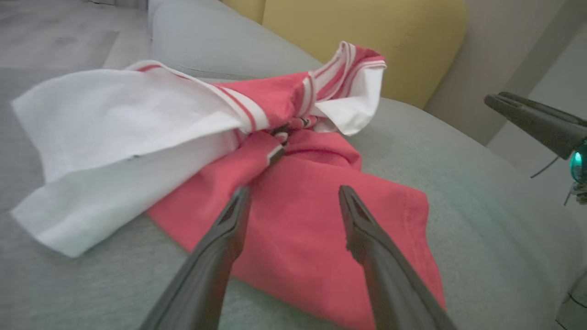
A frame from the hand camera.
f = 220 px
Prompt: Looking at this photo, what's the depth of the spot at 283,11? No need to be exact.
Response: 1154 mm

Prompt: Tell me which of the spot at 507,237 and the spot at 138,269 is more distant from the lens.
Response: The spot at 507,237

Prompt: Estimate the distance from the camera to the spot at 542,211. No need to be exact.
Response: 342 mm

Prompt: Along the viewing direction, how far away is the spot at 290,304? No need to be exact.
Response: 120 mm

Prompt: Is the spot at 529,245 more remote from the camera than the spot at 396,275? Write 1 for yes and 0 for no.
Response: 1

